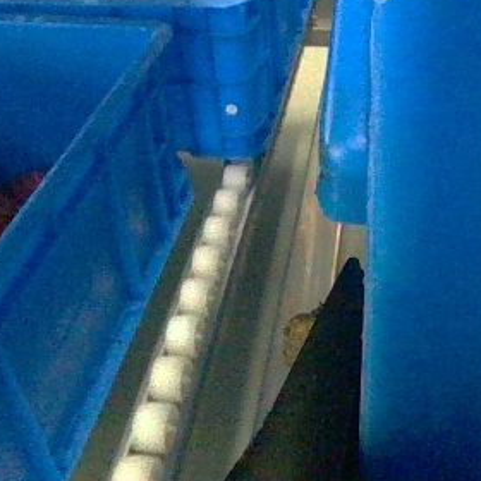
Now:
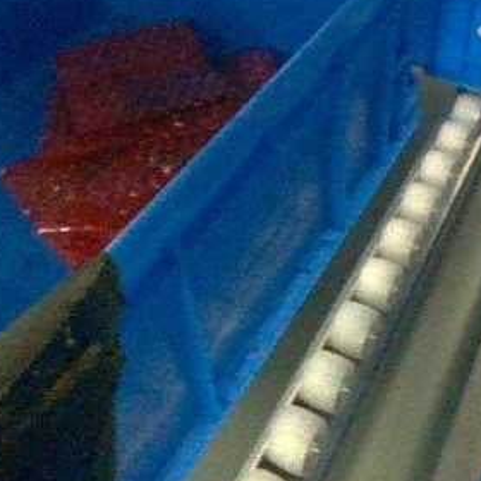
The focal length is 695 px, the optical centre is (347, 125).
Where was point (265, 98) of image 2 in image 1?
[39, 195]
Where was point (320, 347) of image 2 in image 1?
[144, 400]
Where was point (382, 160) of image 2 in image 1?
[167, 234]
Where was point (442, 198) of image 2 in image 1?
[226, 253]
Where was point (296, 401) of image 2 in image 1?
[131, 450]
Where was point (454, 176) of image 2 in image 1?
[233, 233]
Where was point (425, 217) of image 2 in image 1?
[214, 271]
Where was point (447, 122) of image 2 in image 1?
[219, 191]
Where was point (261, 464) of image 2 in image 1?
out of view
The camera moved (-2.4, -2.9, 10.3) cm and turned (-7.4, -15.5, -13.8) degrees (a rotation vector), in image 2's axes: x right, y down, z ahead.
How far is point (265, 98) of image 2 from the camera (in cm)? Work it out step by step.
In image 1: (39, 195)
Lens distortion: small
Without the rotation = (39, 195) rotated by (7.4, 15.5, 13.8) degrees = (246, 55)
Parallax in y = 55 - 98 = -43 px
Pixels from centre = 55 - 125 = -70 px
Depth = (focal length * move down - pixels from centre * move ahead) / parallax = (695 * (-2.9) - (-70) * 10.3) / (-43) = (-2015.5 - (-721)) / (-43) = -1294.5 / (-43) = 30.1 cm
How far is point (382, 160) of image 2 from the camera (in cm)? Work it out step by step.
In image 1: (167, 234)
Lens distortion: small
Without the rotation = (167, 234) rotated by (7.4, 15.5, 13.8) degrees = (349, 120)
Parallax in y = 120 - 160 = -40 px
Pixels from centre = 120 - 125 = -5 px
Depth = (focal length * move down - pixels from centre * move ahead) / parallax = (695 * (-2.9) - (-5) * 10.3) / (-40) = (-2015.5 - (-51.5)) / (-40) = -1964 / (-40) = 49.1 cm
